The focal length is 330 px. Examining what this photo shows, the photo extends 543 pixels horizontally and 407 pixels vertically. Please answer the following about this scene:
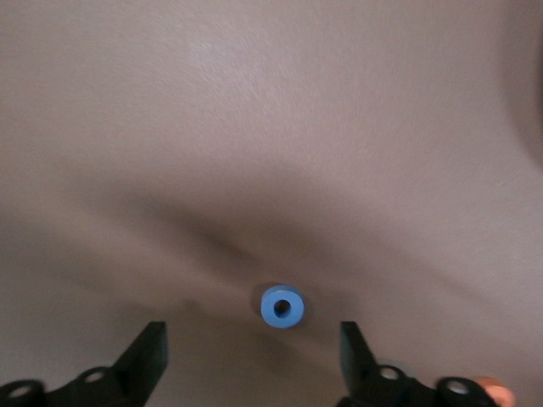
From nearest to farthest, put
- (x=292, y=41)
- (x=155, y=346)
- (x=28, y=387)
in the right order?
1. (x=28, y=387)
2. (x=155, y=346)
3. (x=292, y=41)

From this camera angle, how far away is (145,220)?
0.185m

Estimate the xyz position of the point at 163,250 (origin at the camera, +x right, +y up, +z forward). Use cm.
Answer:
(-6.4, -2.5, 18.9)

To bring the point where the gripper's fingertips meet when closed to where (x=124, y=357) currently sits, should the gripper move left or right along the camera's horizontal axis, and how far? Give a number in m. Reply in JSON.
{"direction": "left", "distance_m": 0.045}

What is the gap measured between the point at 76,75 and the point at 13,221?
0.290ft

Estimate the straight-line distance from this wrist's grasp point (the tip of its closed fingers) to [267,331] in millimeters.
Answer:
42

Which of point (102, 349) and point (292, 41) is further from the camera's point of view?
point (102, 349)

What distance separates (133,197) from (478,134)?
19.7cm

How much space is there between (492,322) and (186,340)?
0.641ft

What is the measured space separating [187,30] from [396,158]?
13.0 centimetres

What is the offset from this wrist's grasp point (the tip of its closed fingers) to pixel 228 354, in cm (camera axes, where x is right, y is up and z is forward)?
(-1.8, -2.9, 4.0)

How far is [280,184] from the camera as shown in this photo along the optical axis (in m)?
0.185

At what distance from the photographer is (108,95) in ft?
0.558

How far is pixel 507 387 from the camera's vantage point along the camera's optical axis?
0.221 m

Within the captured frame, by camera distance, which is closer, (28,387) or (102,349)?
(28,387)

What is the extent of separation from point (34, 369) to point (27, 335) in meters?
0.023

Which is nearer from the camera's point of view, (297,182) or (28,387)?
(28,387)

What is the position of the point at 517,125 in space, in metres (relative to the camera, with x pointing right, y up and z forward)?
(0.138, 0.047, 0.185)

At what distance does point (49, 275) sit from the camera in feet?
0.616

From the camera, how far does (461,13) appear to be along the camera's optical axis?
17.1 centimetres

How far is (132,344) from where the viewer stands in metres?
0.129

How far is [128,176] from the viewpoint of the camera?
0.179 m

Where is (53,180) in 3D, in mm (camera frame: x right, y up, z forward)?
(-120, 15, 177)

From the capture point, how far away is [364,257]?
0.196m

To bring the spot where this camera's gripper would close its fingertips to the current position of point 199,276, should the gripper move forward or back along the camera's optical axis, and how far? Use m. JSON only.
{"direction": "forward", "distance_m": 0.029}

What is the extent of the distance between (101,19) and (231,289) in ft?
0.521

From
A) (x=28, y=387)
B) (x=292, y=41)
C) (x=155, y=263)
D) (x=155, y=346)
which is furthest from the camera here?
(x=155, y=263)
